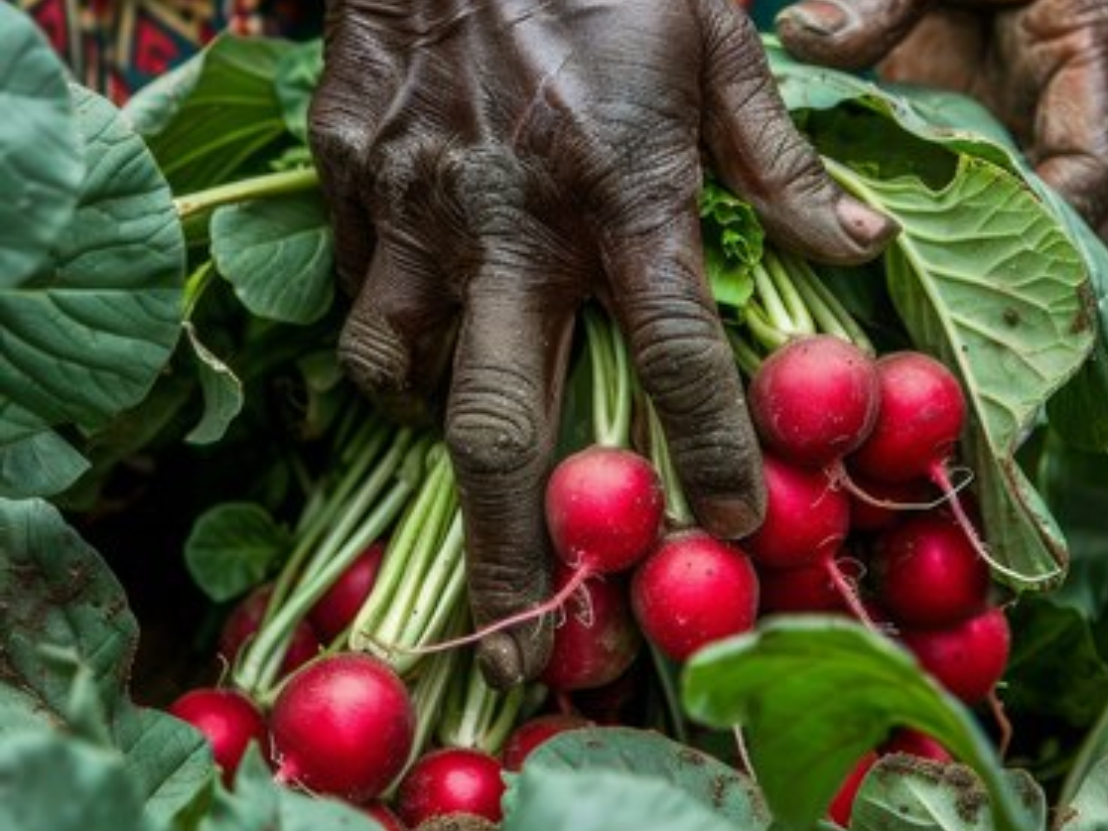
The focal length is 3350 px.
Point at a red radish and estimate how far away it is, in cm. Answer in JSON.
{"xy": [344, 728], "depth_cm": 73.6}
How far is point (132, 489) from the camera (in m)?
0.868
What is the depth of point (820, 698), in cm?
64.6
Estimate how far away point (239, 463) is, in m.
0.866
